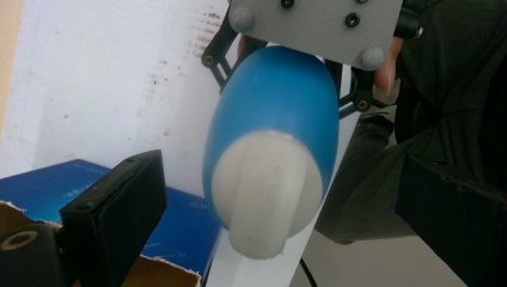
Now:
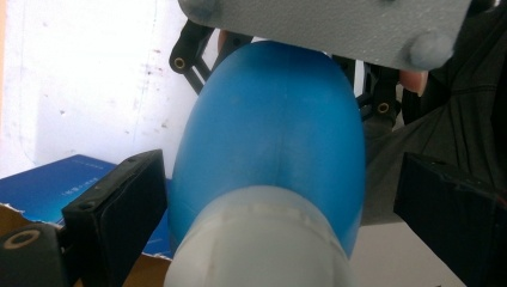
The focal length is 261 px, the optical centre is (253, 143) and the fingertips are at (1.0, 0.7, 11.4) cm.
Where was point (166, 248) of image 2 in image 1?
[166, 251]
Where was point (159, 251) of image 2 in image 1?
[159, 255]
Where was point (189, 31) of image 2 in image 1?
[220, 36]
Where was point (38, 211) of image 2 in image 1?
[39, 210]
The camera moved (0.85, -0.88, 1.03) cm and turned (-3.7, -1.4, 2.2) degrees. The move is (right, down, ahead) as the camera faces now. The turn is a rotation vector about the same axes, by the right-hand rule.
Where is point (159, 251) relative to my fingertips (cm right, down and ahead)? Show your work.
Same point in image 1: (159, 255)
Lens distortion: small
With the camera's turn undone = (159, 255) rotated by (3.7, 1.4, -2.2) degrees = (172, 238)
Disparity in x = 172 - 159 = 13 px
Pixels from centre = 172 - 253 = -81 px
Depth = (focal length * move right - pixels from centre * move ahead) / disparity = (261 * 0.85 - (-81) * 1.03) / 13 = (221.85 - (-83.43)) / 13 = 305.28 / 13 = 23.5 cm
Right of the camera ~ -8.6 cm
Down from the camera ~ 9.8 cm
Offset = (right, down, depth) - fingertips = (-8.6, 9.8, 23.5) - (1.0, 0.7, 11.4) = (-9.6, 9.1, 12.1) cm
Would closing now pinch that exact spot? no
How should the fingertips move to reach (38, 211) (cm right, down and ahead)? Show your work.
Same point in image 1: (39, 210)
Lens distortion: small
With the camera's turn undone = (39, 210) rotated by (3.7, 1.4, -2.2) degrees = (55, 199)
Disparity in x = 55 - 38 = 17 px
Pixels from centre = 55 - 253 = -198 px
Depth = (focal length * move right - pixels from centre * move ahead) / disparity = (261 * 0.85 - (-198) * 1.03) / 17 = (221.85 - (-203.94)) / 17 = 425.79 / 17 = 25.0 cm
Right of the camera ~ -20.9 cm
Down from the camera ~ 6.5 cm
Offset = (right, down, depth) - fingertips = (-20.9, 6.5, 25.0) - (1.0, 0.7, 11.4) = (-21.9, 5.8, 13.6) cm
Would closing now pinch that exact spot? no
